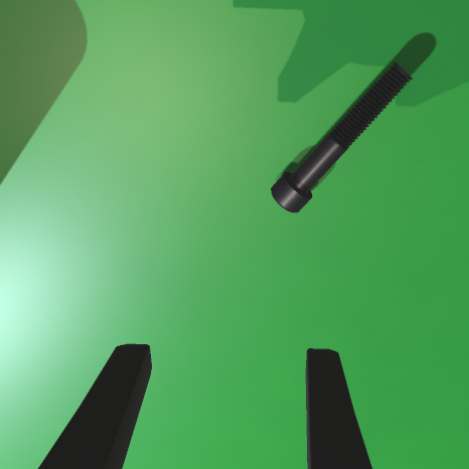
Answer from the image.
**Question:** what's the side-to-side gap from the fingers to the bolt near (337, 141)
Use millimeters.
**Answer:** Approximately 26 millimeters right.

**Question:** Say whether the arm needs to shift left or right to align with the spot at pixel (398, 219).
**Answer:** Looks like right.

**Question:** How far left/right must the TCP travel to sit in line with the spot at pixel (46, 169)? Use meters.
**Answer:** 0.071 meters left, roughly.

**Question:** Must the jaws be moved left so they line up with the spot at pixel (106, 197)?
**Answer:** yes

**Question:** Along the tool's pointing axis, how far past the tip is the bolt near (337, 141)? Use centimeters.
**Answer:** I'd say 8.6 centimeters.

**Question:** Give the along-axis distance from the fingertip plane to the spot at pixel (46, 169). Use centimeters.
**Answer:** 9.5 centimeters from the fingertips.

